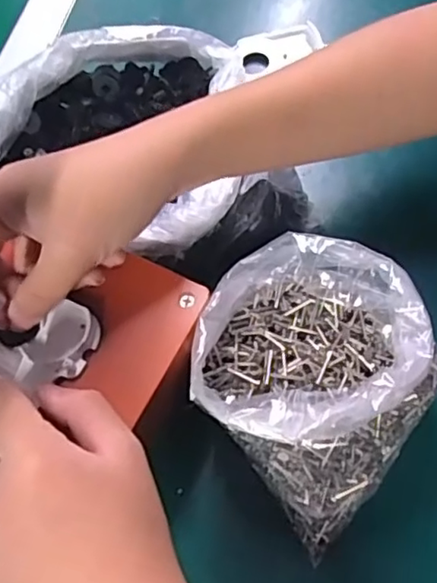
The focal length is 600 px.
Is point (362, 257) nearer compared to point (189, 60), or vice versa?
point (362, 257)

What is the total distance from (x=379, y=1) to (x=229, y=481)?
1.271 feet

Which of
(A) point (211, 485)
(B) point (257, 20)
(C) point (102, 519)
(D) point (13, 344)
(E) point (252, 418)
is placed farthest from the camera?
(B) point (257, 20)

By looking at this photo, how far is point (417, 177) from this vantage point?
0.40m

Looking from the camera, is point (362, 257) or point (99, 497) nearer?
point (99, 497)

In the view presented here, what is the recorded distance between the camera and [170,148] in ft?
0.92

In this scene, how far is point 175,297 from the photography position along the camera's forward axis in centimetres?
31.8

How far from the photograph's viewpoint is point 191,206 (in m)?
0.35

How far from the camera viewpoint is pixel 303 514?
32.2 centimetres

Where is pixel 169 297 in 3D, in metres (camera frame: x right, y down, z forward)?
(-0.024, 0.001, 0.318)

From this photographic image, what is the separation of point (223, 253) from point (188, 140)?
0.12 m

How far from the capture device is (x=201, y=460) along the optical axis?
1.179 ft

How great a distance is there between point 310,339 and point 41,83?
247mm

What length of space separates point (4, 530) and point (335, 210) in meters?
0.26

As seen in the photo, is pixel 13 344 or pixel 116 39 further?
pixel 116 39

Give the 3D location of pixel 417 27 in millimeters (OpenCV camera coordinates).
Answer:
(111, -146, 308)

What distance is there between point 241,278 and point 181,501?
0.400 feet

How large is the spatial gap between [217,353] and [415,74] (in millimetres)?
183

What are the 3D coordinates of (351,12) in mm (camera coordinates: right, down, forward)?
(111, -234, 469)

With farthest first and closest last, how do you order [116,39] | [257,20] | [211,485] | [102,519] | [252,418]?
[257,20] → [116,39] → [211,485] → [252,418] → [102,519]

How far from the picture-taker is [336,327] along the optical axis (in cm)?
31.5

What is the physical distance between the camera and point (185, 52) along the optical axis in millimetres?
438

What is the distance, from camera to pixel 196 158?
0.29m
